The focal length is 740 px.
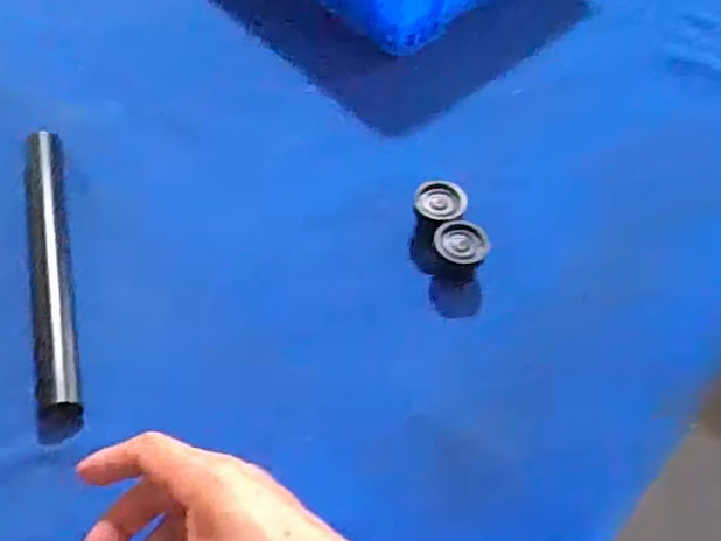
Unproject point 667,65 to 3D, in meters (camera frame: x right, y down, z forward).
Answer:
(0.255, -0.170, 0.617)

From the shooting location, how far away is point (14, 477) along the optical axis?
42.5 centimetres

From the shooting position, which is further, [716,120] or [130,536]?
[716,120]

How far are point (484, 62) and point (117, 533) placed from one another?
0.456 meters

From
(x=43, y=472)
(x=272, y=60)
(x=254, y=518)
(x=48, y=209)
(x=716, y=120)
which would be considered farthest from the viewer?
(x=272, y=60)

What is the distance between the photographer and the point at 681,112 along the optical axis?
60.7cm

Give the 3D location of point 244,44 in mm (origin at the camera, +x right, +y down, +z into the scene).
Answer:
(-102, -198, 652)

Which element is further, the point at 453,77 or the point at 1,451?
the point at 453,77

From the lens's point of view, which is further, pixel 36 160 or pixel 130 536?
pixel 36 160

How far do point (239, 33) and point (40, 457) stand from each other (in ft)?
1.294

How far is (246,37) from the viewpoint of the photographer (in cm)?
65.3

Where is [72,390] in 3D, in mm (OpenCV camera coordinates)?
(-171, 71, 443)

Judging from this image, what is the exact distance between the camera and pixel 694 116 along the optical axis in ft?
1.965

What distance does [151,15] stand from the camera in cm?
65.5

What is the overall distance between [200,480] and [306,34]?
1.435 feet

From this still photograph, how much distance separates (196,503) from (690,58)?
0.517 meters

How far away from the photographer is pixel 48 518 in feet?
1.376

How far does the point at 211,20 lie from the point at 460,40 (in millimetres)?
218

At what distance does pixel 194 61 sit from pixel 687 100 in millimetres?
415

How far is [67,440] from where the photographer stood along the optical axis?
446mm

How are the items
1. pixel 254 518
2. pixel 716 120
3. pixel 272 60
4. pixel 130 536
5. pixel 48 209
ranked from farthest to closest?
pixel 272 60 > pixel 716 120 > pixel 48 209 > pixel 130 536 > pixel 254 518

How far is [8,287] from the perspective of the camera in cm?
53.4

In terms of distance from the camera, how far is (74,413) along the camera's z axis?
0.445 m
